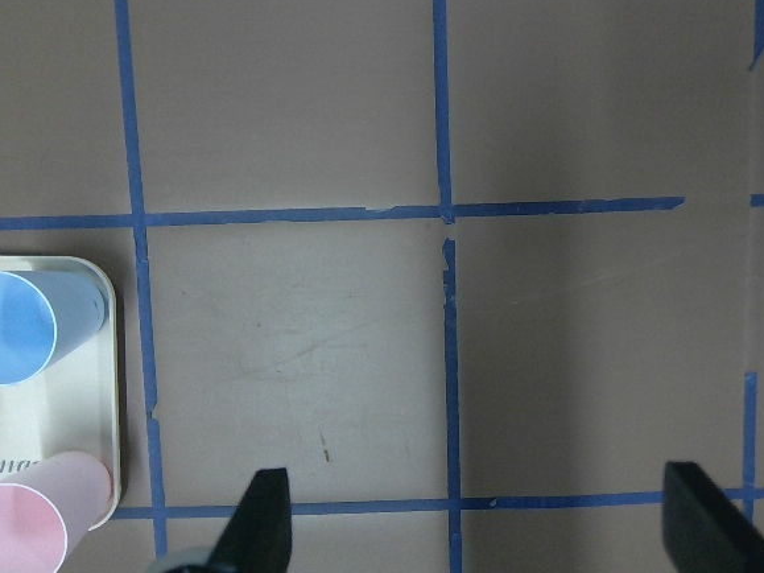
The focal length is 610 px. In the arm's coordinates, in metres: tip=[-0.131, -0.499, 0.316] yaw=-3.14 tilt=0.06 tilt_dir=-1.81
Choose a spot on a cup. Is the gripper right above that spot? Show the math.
Cup: at (50, 309)
Spot straight below the gripper: (439, 309)
Offset right in the picture ~ -0.254 m
Offset up in the picture ~ 0.017 m
Picture right, in the arm's axes = (cos(yaw), sin(yaw)) = (cos(-3.14), sin(-3.14)) = (-1.000, -0.002)
Picture up, in the arm's axes = (-sin(yaw), cos(yaw)) = (0.002, -1.000)
Move = offset right * picture right + offset up * picture up = -0.254 * (-1.000, -0.002) + 0.017 * (0.002, -1.000) = (0.254, -0.016) m
Goal = tip + move = (-0.131, -0.499) + (0.254, -0.016) = (0.123, -0.515) m
Distance to move = sqrt(0.254**2 + (-0.016)**2) = 0.255 m
Lined up (within 0.02 m)? 0.255 >= 0.02, so no
